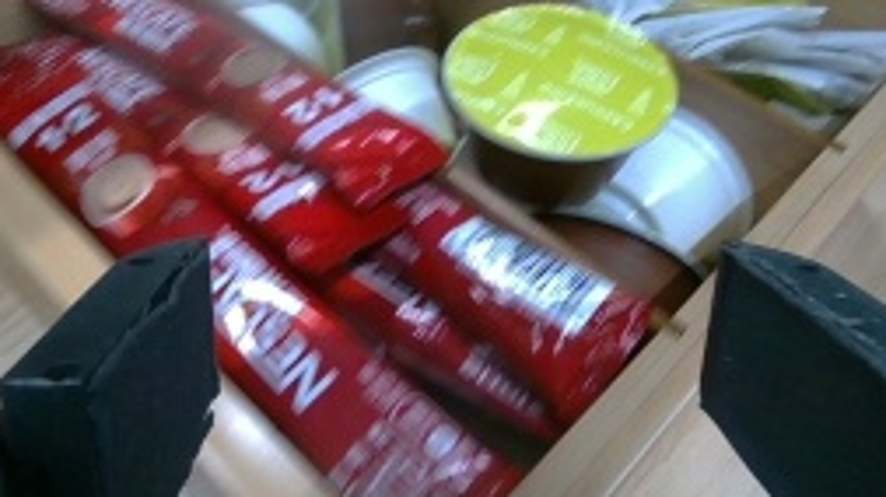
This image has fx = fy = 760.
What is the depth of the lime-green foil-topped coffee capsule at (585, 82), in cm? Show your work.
Real size ≈ 5.2 cm
Edges: (446, 82), (674, 82)
Size in pixels = 674 − 446 = 228 px
Distance from the camera = focal length × real size ÷ size in pixels = 760 × 5.2 ÷ 228 = 17.3 cm
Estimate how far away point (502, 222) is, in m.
0.161
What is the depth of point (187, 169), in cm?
16.6
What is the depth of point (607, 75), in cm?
17.4
